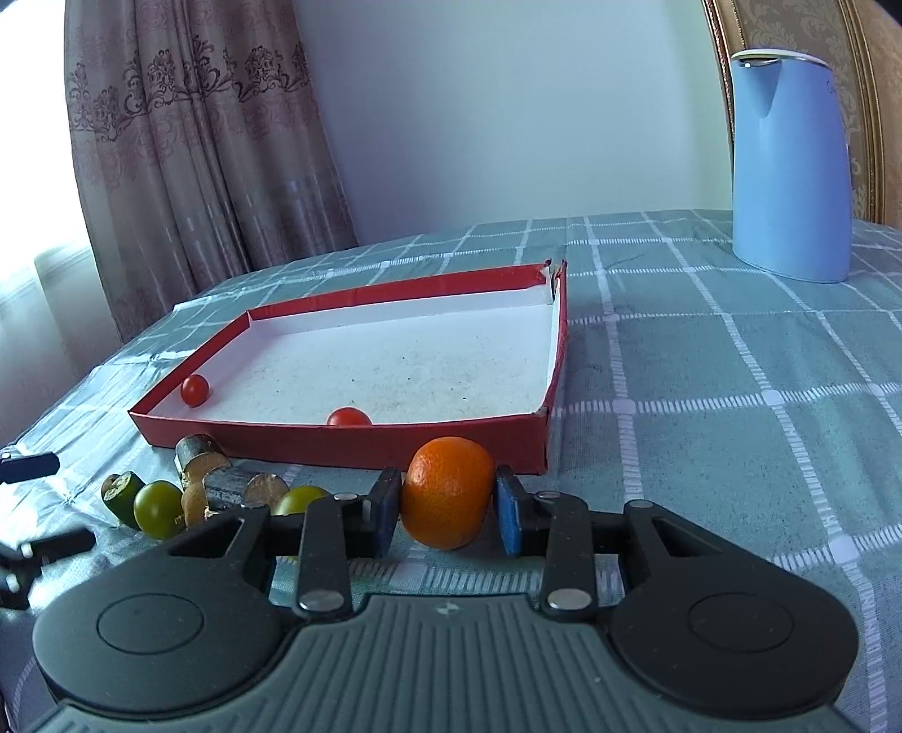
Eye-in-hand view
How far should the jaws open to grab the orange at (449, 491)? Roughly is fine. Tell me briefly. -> Maybe 3cm.
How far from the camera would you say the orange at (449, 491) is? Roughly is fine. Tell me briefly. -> Maybe 12cm.
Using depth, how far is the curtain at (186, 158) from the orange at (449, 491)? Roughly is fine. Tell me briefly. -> approx 115cm
